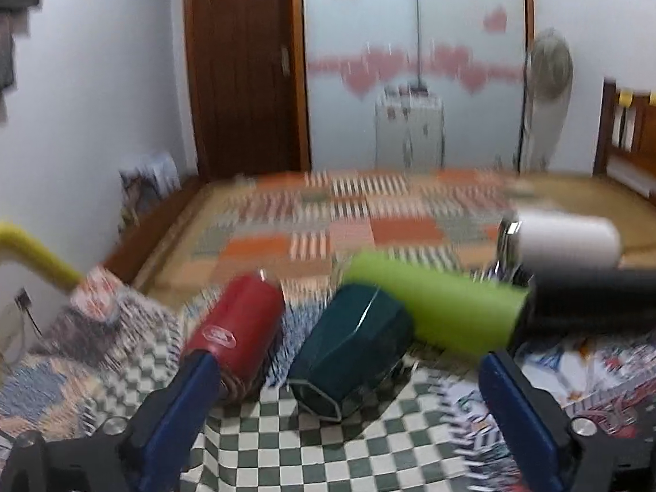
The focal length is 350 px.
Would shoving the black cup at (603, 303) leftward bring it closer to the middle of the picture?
yes
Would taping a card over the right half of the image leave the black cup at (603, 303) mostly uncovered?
no
